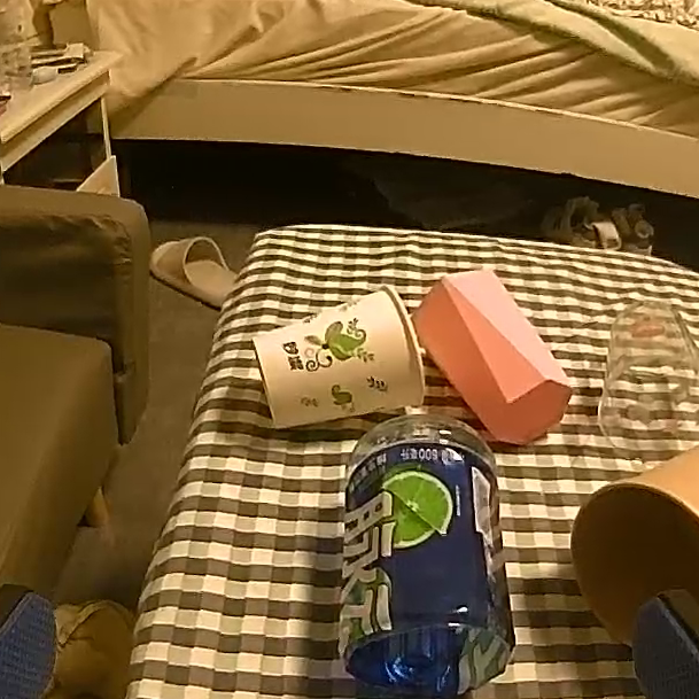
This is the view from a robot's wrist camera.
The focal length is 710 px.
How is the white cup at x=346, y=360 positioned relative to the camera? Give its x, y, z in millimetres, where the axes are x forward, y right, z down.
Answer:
[367, 2, -17]
